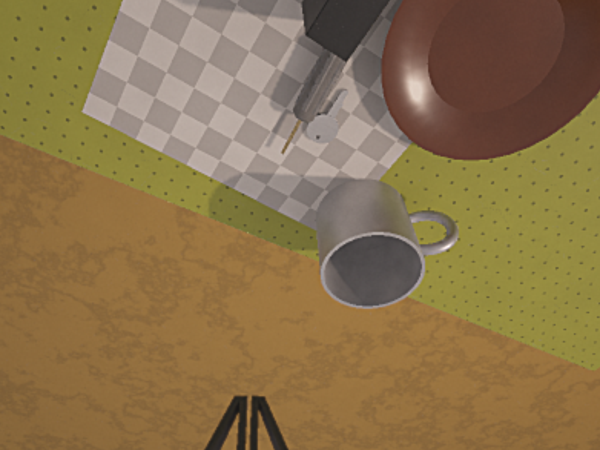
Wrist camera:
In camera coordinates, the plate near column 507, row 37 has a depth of 37.3 cm.
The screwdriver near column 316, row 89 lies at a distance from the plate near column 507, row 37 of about 15.0 cm.
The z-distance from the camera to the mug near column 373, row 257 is 48.7 cm.
